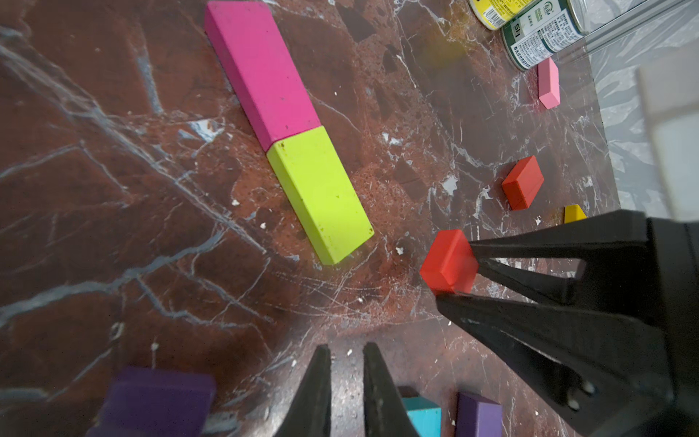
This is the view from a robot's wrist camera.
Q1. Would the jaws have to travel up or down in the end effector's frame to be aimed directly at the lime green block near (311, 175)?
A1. It's up in the gripper's frame.

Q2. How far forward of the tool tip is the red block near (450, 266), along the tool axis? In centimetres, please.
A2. About 4.2 centimetres, forward only.

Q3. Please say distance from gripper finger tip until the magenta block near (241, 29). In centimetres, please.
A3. approx 13.8 centimetres

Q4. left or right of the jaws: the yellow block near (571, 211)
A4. The yellow block near (571, 211)? right.

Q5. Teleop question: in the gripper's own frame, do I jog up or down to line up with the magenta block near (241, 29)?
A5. Move up.

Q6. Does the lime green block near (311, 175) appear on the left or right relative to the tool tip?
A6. Hmm, left.

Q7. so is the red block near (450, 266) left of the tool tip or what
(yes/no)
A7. No.

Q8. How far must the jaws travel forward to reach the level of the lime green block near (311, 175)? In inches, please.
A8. Roughly 2.0 inches.

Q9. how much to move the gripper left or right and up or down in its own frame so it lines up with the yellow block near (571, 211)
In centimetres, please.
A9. Move the gripper 29.3 centimetres to the right and 4.9 centimetres down.

